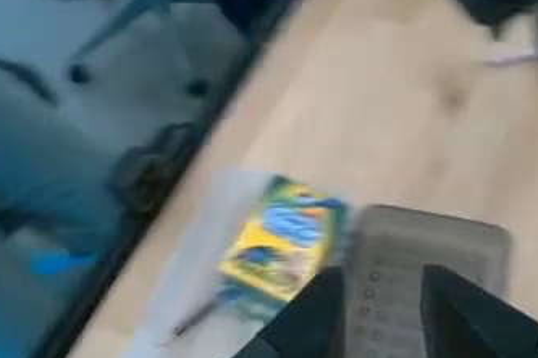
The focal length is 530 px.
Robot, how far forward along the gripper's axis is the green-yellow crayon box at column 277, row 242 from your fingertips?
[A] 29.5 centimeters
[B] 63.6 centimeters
A
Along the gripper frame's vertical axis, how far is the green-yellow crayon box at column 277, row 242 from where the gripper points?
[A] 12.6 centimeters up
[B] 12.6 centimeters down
B
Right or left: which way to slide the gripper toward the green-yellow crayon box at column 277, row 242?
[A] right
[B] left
B
